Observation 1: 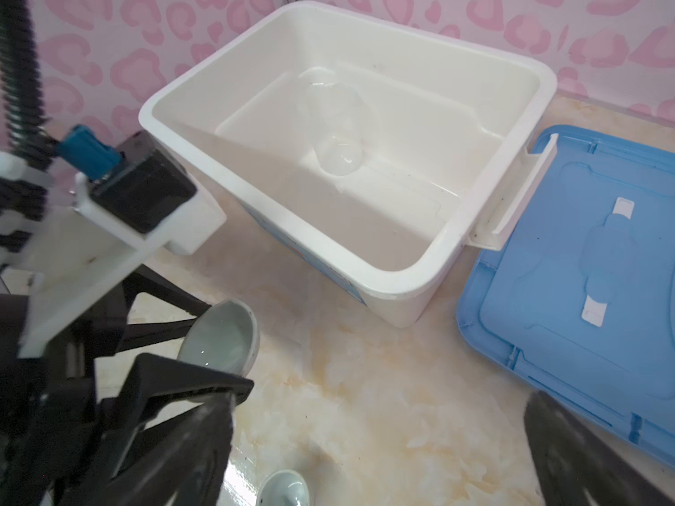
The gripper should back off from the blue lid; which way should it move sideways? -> left
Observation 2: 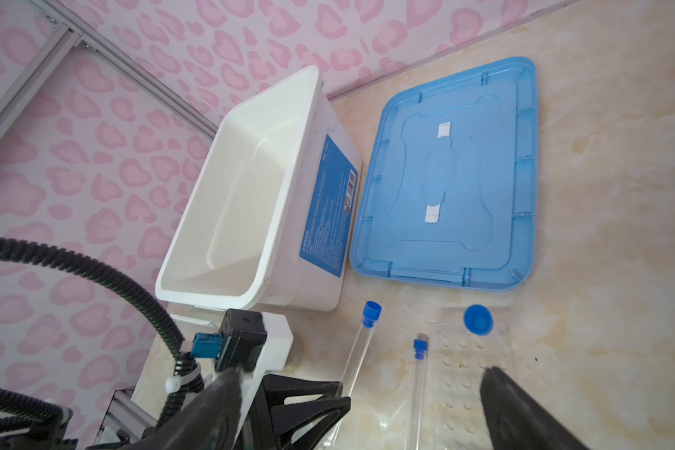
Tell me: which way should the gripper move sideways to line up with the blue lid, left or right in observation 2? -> right
